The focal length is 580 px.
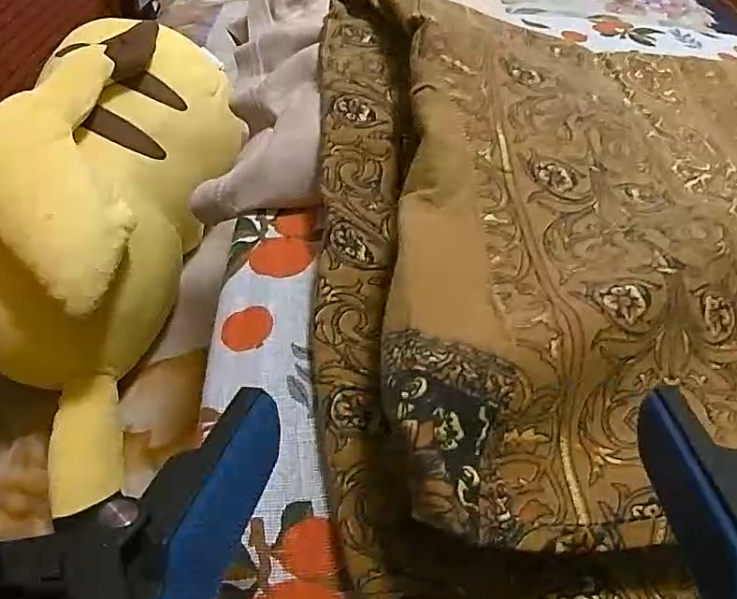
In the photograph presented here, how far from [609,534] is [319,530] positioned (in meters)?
0.080

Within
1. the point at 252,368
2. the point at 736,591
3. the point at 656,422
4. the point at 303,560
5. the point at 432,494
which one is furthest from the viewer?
the point at 252,368

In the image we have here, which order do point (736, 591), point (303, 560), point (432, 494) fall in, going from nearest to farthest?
1. point (736, 591)
2. point (432, 494)
3. point (303, 560)

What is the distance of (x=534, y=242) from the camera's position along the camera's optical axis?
18.4 cm

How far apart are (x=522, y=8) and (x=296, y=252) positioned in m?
1.090

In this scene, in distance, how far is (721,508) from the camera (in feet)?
0.231

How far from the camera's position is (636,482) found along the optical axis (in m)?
0.141

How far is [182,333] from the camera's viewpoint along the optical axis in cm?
52.4

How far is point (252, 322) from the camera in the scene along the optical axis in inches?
8.26

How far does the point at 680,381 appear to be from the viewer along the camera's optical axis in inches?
6.52

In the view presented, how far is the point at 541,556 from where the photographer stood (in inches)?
5.66

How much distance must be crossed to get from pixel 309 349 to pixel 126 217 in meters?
0.284

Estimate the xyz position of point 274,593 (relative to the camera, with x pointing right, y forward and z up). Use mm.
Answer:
(-29, 146, -82)

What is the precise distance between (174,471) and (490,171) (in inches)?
6.11

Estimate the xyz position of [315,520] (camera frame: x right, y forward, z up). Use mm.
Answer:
(-17, 162, -65)

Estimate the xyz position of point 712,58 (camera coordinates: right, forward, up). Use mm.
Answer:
(258, 357, 183)

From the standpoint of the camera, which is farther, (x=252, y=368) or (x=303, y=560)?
(x=252, y=368)

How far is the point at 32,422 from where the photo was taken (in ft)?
1.433

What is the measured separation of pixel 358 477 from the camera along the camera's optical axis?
15.7 cm

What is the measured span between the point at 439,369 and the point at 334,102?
0.149 meters

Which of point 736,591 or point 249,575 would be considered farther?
point 249,575

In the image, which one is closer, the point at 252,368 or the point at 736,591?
the point at 736,591

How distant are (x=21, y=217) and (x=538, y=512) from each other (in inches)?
14.65
